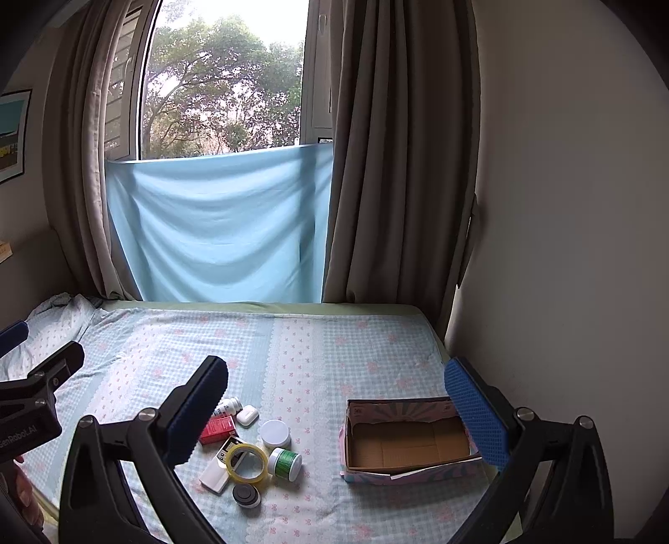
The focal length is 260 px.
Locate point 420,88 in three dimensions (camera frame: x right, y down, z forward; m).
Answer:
(0.300, -0.704, 0.673)

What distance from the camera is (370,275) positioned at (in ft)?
3.45

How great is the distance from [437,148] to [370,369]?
0.81 meters

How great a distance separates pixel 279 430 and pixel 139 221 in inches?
47.67

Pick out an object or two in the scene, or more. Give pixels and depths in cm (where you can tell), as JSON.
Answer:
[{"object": "white round jar", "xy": [275, 433], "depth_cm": 51.8}, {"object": "white remote", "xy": [218, 471], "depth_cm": 42.2}, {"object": "wall", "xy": [565, 209]}, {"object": "yellow tape roll", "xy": [248, 460], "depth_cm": 47.6}, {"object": "red box", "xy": [218, 430], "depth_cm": 50.0}, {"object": "black round lid", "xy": [246, 495], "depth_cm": 36.6}]

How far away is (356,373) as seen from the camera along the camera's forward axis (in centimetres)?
73.7

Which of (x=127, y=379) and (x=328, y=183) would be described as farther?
(x=328, y=183)

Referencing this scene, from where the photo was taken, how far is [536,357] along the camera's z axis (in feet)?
1.79

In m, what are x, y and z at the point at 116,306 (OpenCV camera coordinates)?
(-1.078, 0.095, 0.919)

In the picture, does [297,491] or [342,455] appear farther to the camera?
[342,455]

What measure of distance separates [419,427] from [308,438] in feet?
0.92

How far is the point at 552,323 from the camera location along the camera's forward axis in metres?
0.49

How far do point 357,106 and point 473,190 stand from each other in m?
0.51

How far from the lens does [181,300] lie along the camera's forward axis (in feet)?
4.09

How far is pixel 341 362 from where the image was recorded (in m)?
0.77

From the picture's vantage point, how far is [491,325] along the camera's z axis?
2.572ft

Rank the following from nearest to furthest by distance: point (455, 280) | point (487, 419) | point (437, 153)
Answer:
point (487, 419) < point (437, 153) < point (455, 280)

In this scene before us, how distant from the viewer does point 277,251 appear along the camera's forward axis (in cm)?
116.9
